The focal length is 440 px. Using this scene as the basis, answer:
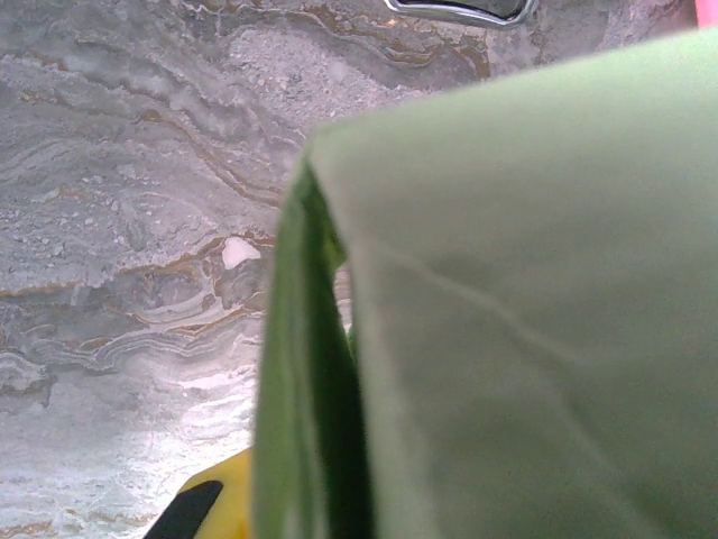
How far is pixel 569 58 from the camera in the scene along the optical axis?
306mm

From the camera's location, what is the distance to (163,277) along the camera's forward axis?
0.25 m

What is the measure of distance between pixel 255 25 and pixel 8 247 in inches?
7.32

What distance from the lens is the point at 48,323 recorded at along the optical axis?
0.792ft

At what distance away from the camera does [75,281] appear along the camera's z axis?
0.799 ft

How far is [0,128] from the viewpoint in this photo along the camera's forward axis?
232 mm

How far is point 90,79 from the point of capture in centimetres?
24.1

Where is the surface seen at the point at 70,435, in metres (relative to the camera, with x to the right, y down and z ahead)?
(-0.166, 0.093, 0.246)

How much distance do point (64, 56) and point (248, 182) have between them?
11.7cm

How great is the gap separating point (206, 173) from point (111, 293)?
0.286 ft

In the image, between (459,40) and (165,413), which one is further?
(459,40)

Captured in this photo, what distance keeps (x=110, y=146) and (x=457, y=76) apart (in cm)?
21.6

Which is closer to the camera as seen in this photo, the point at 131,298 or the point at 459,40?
the point at 131,298

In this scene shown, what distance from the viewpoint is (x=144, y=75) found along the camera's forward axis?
0.25 metres

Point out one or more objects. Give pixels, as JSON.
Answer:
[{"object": "card", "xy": [527, 281]}]

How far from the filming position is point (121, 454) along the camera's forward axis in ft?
0.83

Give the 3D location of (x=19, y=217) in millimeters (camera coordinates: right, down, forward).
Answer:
(-187, -29, 236)
